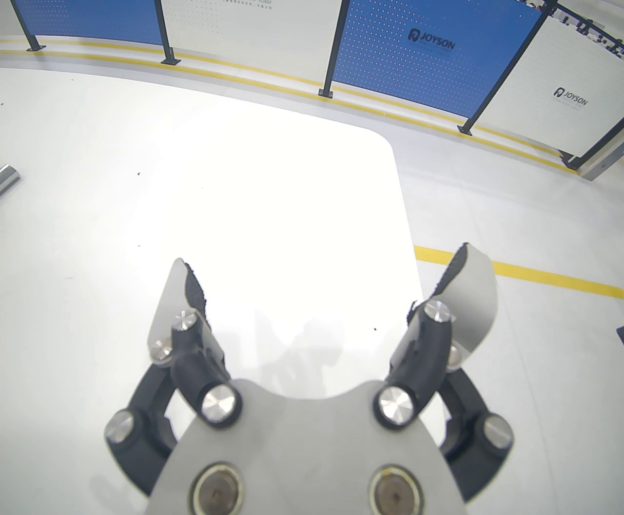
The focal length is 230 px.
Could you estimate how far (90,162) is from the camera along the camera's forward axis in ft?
0.89

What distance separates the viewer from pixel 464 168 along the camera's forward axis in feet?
6.41

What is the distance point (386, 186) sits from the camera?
0.35 metres

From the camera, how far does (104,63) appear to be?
192.8 centimetres

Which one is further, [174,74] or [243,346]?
[174,74]

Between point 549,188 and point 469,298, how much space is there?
3000mm

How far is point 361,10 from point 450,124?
140.5 centimetres

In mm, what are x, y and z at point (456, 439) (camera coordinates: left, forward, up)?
(-44, 67, -58)

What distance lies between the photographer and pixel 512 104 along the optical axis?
83.18 inches

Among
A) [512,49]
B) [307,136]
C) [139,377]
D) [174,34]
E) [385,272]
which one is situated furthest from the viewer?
[174,34]

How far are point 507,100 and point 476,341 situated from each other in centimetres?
309.5

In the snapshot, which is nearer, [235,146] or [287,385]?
[287,385]

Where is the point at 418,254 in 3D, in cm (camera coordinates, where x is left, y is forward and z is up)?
(-61.8, 133.5, -3.5)

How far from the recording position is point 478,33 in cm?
175.1

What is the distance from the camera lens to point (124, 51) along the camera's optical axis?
2060mm

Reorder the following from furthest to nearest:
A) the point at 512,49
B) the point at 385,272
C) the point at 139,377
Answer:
the point at 512,49 > the point at 385,272 > the point at 139,377

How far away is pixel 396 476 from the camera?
45mm

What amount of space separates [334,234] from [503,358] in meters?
1.30

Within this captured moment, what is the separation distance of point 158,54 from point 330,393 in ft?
10.41

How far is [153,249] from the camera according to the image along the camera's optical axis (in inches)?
8.94

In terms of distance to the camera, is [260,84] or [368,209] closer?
[368,209]

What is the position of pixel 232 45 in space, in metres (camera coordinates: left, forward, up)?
(0.722, 2.033, 1.860)

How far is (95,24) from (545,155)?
4816 mm
